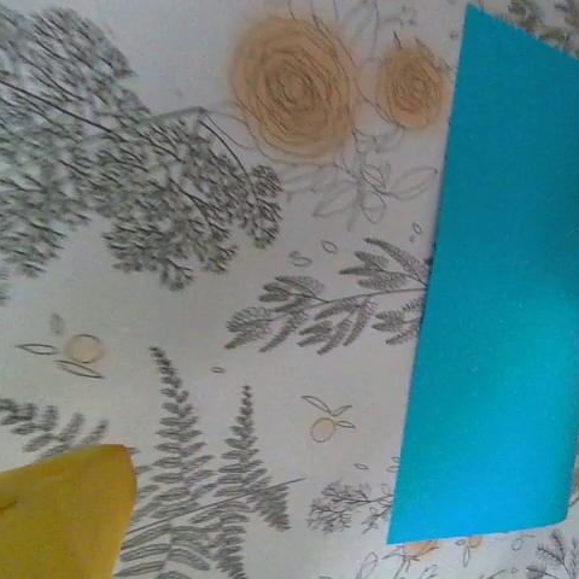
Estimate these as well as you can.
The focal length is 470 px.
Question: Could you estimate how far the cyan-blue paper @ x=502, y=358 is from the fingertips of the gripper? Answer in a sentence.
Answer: I estimate 4in.

